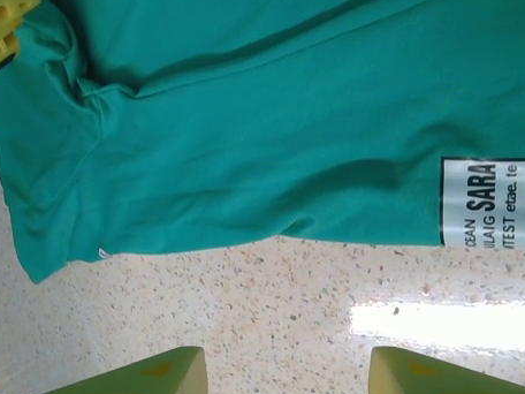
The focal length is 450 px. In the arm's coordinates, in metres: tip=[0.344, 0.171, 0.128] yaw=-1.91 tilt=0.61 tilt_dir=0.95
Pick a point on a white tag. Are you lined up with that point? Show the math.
White tag: pixel (493, 202)
Going straight down, the gripper lands at: (435, 220)
Gap right in the picture ~ 0.019 m
Gap up in the picture ~ 0.009 m
Picture right, in the arm's axes = (cos(yaw), sin(yaw)) = (cos(-1.91), sin(-1.91)) = (-0.333, -0.943)
Picture up, in the arm's axes = (-sin(yaw), cos(yaw)) = (0.943, -0.333)
Move = gap right * picture right + gap up * picture up = 0.019 * (-0.333, -0.943) + 0.009 * (0.943, -0.333) = (0.002, -0.021) m
Goal = tip + move = (0.344, 0.171) + (0.002, -0.021) = (0.346, 0.150) m
Distance to move = sqrt(0.002**2 + (-0.021)**2) = 0.021 m
Lined up (within 0.02 m)? 0.021 >= 0.02, so no
